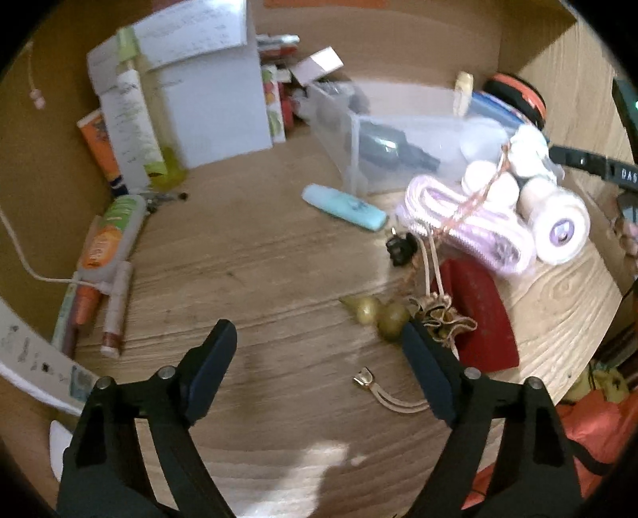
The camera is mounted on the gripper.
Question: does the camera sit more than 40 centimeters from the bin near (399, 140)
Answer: no

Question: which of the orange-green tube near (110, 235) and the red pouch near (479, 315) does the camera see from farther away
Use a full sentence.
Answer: Measured from the camera, the farther of the orange-green tube near (110, 235) and the red pouch near (479, 315) is the orange-green tube.

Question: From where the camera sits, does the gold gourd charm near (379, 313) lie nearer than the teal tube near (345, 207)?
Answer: yes

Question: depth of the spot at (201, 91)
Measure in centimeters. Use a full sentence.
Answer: The estimated depth of the spot at (201, 91) from the camera is 21.3 centimeters.

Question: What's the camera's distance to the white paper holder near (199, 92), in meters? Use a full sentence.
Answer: The depth of the white paper holder near (199, 92) is 0.213 meters.

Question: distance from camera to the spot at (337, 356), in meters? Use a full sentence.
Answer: Along the camera's viewing axis, the spot at (337, 356) is 0.126 meters out.

